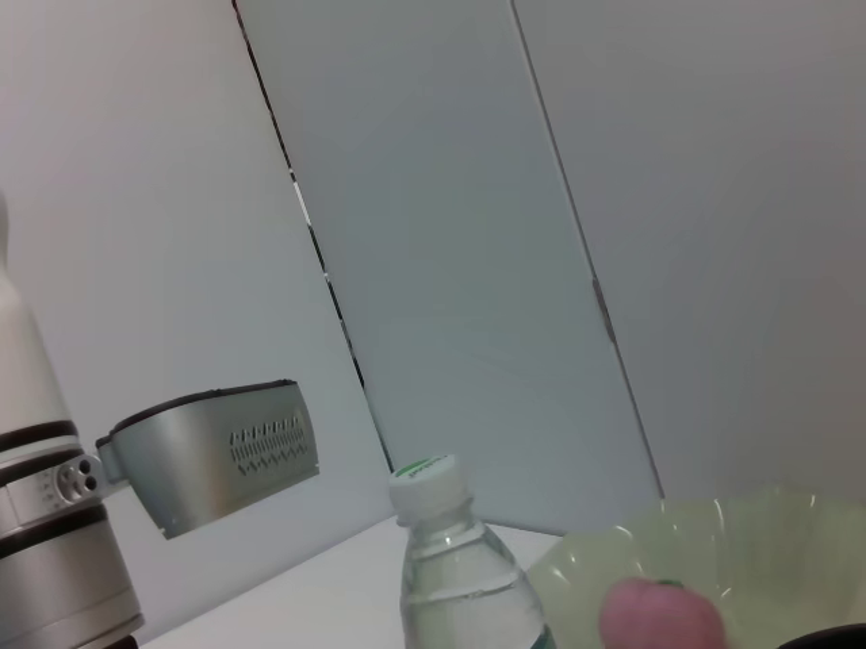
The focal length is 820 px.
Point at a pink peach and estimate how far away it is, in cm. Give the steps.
Location: (659, 618)
Endpoints: (600, 613), (719, 613)
Apparent size = 719 - 600 = 119 px
Real size ≈ 6.4 cm
Depth = focal length · real size / apparent size = 820 · 6.4 / 119 = 44.1 cm
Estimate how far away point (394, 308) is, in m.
0.82
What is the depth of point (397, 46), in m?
0.69
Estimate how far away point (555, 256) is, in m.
0.61
